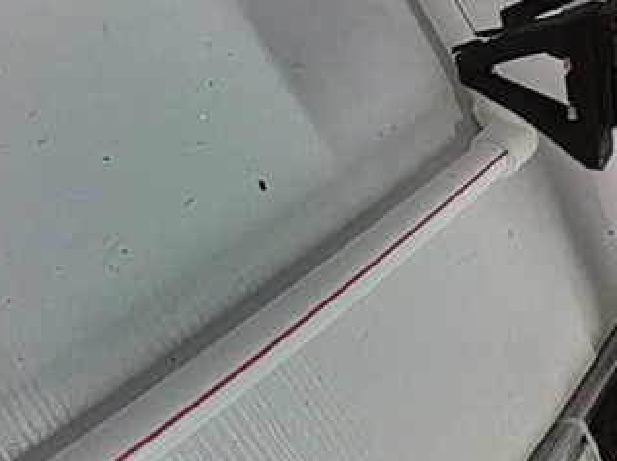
Taking depth into account, the spot at pixel column 113, row 296 and the spot at pixel column 302, row 347 are 9.9 cm apart.
From the camera's viewpoint, the farther of the spot at pixel column 294, row 265 and the spot at pixel column 113, row 296 is the spot at pixel column 294, row 265.
The spot at pixel column 435, row 319 is more remote from the camera than the spot at pixel column 302, row 347 by 5.9 cm.
Looking through the camera, the spot at pixel column 176, row 177 is about 30.2 cm away.
The range from the camera to the spot at pixel column 67, row 310 is 26.0 cm.
As the crow flies, the spot at pixel column 294, row 265 to the spot at pixel column 67, row 310 is 11.8 cm.
From the lens, the spot at pixel column 203, row 176 is about 31.1 cm away.
Taking depth into account, the spot at pixel column 203, row 176 and the spot at pixel column 435, row 319 are 16.3 cm apart.
